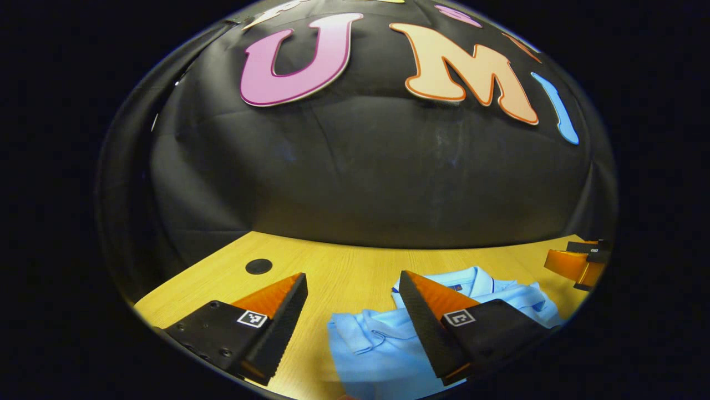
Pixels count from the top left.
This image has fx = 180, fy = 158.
(1) How far is the point at <411, 266> from where the picture was taken?
Solution: roughly 26.8cm
(2) how much deeper in the frame is the point at <287, 86> than the point at <348, 303>
Solution: roughly 7.8cm
(3) Does the point at <297, 133> sit beyond the 20cm mark from the camera?
Solution: yes
(4) Work out how far the point at <432, 157> is from the camera's viewpoint.
Solution: roughly 27.3cm
(5) Estimate the distance from the camera to the point at <432, 133>.
Solution: roughly 26.1cm
(6) Estimate the distance from the camera to the point at <475, 236>.
Solution: roughly 30.1cm
(7) Q: distance between the point at <432, 157> and the point at <432, 133>?
Solution: roughly 4.9cm
